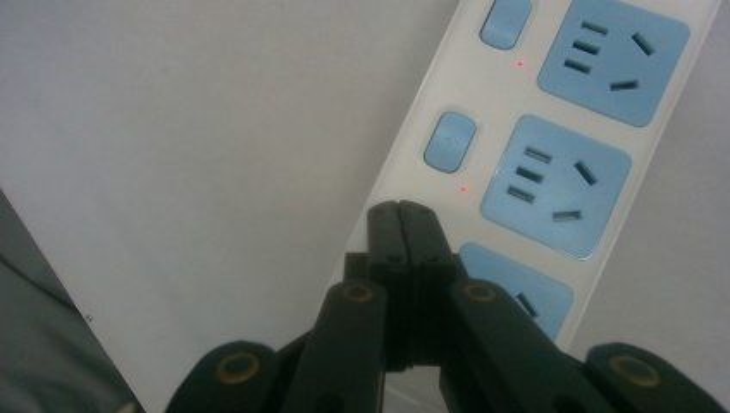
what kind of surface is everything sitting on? It's a plain, light grey or whitish flat surface.
How much distance lies between the surface at (513, 147) and the surface at (80, 236), point to point in inches? A rough figure will do. 7 inches
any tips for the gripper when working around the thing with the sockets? Keep the fingertips out of the socket slots and press the switches gently with the jaws closed, since the indicator lights look lit and it may be live.
What's the camera's distance to the blue switch at pixel (448, 140) in inches? A rough figure will do. 4 inches
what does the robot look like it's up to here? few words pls Probably pressing a power strip switch
